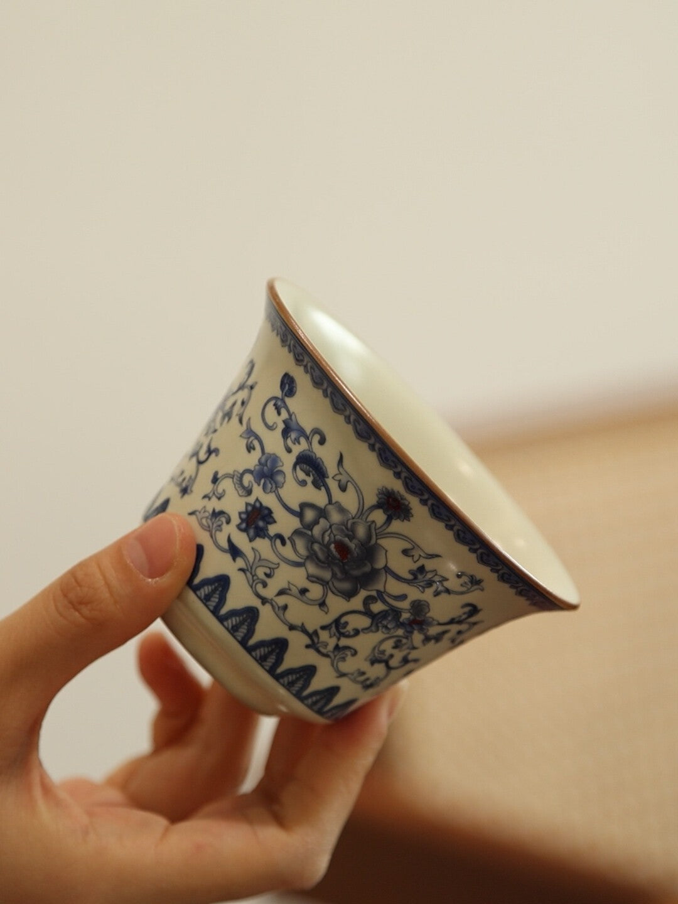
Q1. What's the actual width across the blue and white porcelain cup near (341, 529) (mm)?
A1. 81 mm

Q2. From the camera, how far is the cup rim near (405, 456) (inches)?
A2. 8.4 in

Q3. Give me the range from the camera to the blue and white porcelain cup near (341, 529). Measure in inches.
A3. 8.8 in

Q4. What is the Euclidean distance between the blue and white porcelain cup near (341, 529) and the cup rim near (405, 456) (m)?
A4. 0.021 m

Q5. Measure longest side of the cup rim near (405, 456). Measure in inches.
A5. 3.3 in

